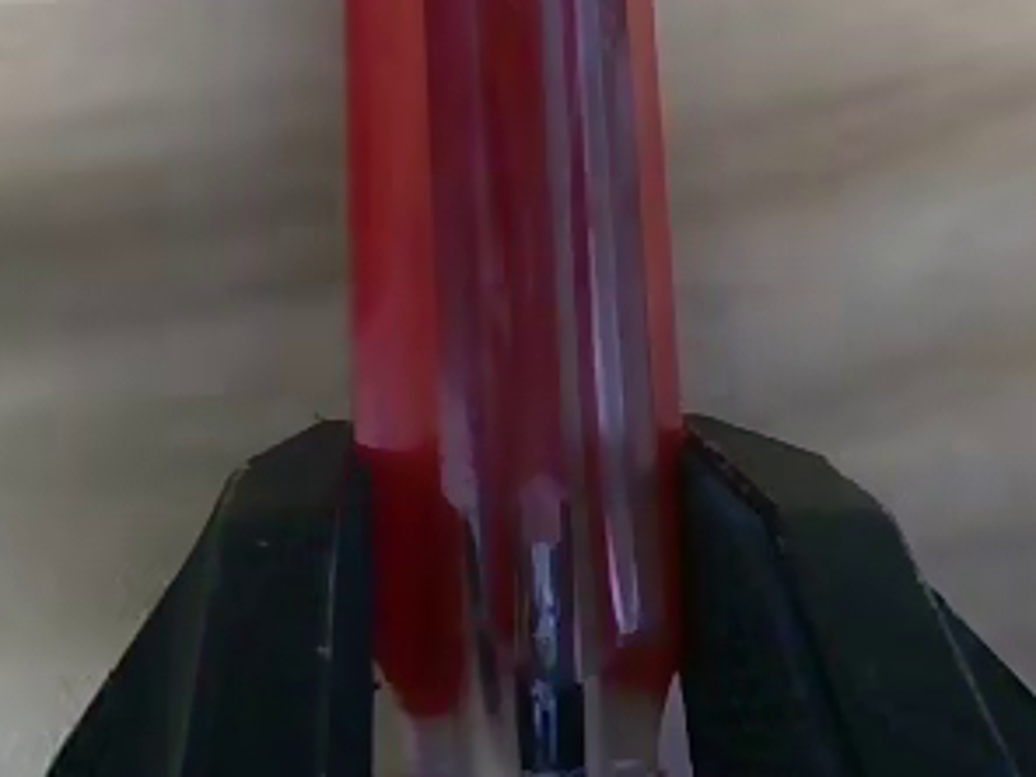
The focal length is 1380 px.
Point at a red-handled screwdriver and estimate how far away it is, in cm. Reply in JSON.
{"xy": [519, 414], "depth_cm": 8.8}
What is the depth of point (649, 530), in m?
0.09
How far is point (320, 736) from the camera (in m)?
0.07
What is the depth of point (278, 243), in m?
0.11
